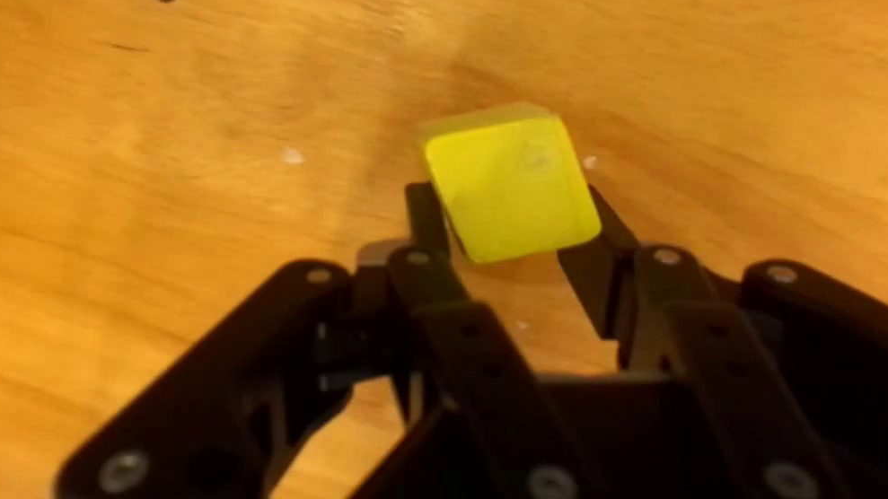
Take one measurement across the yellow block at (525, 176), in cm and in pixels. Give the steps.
Actual size ≈ 3.0 cm
Edges: (442, 201), (577, 161)
Apparent size = √((577 - 442)² + (201 - 161)²) = 141 px
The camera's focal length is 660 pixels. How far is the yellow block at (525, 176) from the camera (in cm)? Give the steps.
Depth = focal length · actual size / apparent size = 660 · 3.0 / 141 = 14.0 cm
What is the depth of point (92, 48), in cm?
25.0
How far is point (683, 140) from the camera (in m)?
0.237
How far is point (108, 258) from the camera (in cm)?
26.8
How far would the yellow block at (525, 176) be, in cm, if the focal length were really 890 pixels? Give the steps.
Depth = focal length · actual size / apparent size = 890 · 3.0 / 141 = 18.9 cm
